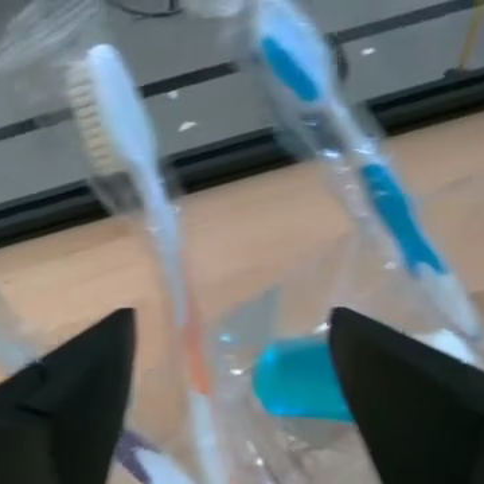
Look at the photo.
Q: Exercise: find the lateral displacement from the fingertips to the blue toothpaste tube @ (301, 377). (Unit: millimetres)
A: 33 mm right
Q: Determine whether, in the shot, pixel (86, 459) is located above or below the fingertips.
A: below
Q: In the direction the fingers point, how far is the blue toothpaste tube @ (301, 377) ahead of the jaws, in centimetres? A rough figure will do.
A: 5 cm
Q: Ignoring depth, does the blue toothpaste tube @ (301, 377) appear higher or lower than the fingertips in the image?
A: lower
